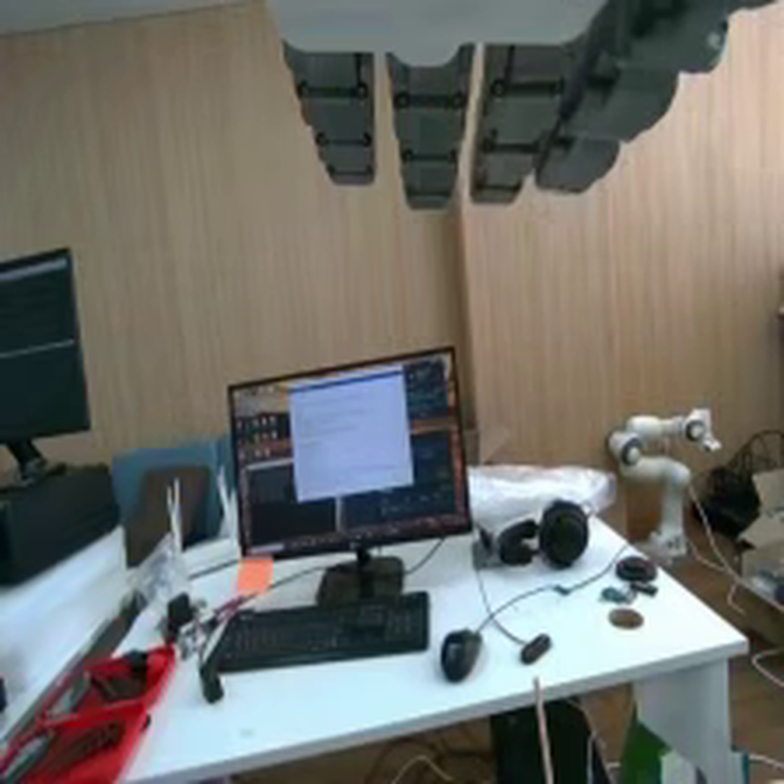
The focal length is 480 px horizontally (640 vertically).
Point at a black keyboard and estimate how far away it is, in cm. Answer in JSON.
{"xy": [400, 624], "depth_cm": 92.2}
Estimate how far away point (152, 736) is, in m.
0.775
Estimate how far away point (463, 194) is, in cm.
247.0
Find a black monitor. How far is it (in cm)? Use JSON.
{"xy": [362, 460], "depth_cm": 108.1}
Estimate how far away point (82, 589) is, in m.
1.113
